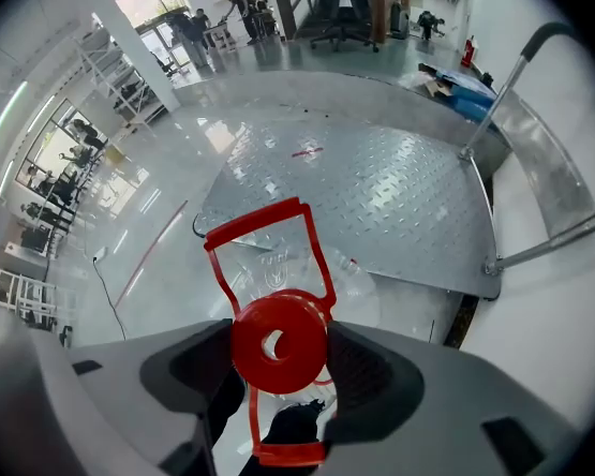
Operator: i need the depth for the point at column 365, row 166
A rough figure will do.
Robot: 52 centimetres.
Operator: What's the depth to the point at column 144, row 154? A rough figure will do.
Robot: 128 centimetres.
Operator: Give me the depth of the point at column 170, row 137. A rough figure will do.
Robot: 127 centimetres.
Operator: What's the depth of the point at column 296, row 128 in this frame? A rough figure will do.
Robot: 65 centimetres.
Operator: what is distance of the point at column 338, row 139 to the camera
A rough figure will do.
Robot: 59 centimetres.
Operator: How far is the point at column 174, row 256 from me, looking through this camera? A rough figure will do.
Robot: 71 centimetres.
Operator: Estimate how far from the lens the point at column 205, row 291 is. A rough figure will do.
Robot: 63 centimetres.
